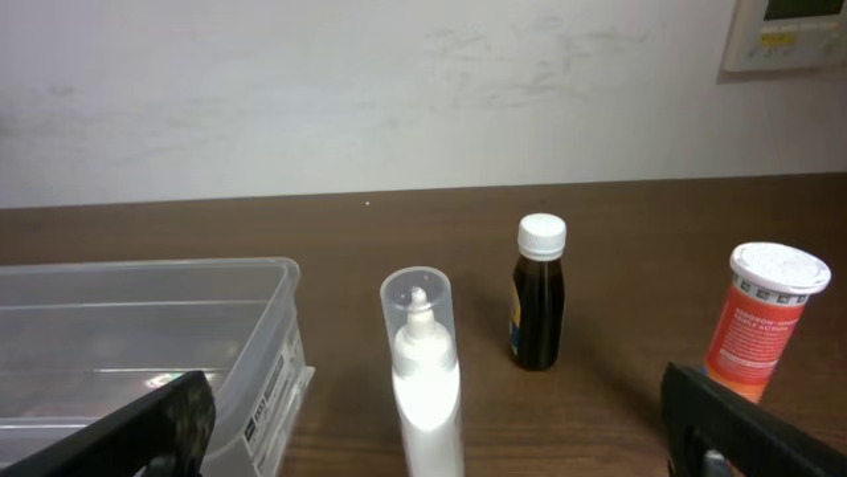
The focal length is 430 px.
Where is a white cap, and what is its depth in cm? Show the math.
Pixel: (541, 237)
Edges: (518, 237), (565, 237)
Size in the image = 565 − 518 = 47 px
Real size ≈ 3.0 cm
Depth = focal length × real size ÷ size in the image = 430 × 3.0 ÷ 47 = 27.4 cm
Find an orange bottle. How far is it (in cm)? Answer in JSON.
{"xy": [760, 318], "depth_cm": 19.5}
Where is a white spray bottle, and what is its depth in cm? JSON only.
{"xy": [424, 378], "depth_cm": 18.5}
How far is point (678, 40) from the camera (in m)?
0.521
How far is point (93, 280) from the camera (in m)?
0.302
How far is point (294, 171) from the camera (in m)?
0.634
